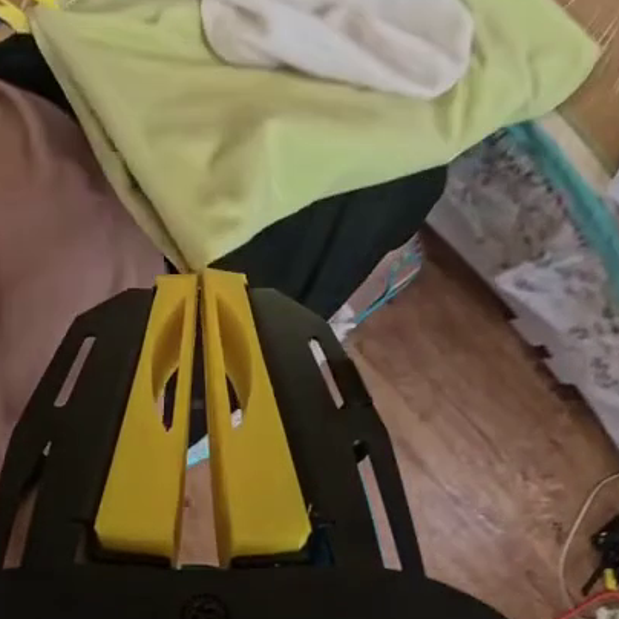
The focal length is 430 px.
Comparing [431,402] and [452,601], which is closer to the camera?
[452,601]

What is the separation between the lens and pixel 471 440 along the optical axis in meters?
0.987

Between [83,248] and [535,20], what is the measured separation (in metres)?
0.558

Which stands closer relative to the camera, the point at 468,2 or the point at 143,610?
the point at 143,610

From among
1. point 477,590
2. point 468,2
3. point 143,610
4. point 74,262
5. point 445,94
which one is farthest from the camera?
point 477,590

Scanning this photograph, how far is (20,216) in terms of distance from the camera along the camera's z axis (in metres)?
0.202

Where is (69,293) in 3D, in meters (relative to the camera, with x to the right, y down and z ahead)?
(-0.134, -0.008, 0.216)

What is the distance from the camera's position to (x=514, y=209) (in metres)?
0.603

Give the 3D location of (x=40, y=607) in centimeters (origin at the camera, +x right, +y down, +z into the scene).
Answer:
(-3.1, 3.9, 4.0)

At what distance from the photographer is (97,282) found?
0.230 metres

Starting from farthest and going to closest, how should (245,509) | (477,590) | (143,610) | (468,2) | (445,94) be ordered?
(477,590) > (468,2) > (445,94) > (245,509) > (143,610)

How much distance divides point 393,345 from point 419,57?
734mm

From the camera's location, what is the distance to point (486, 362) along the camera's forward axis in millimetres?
1004

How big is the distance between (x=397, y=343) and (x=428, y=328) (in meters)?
0.082

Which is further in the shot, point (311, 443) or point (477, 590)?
point (477, 590)

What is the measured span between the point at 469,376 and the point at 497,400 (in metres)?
0.097

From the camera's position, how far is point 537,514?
99.1cm

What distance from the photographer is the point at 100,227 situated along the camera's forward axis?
0.238 meters

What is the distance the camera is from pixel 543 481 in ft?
3.270

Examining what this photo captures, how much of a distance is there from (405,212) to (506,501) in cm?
91.6

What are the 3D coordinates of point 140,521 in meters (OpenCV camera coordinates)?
(-0.025, 0.034, 0.059)

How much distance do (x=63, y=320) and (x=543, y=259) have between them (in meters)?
0.628

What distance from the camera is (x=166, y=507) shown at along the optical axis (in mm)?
62
